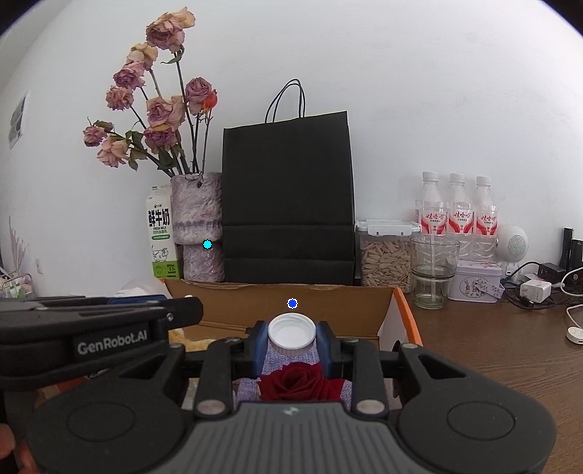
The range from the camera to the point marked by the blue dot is 13.0 inches.
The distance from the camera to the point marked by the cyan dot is 21.7 inches.
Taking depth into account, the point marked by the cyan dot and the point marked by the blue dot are 11.7 inches apart.
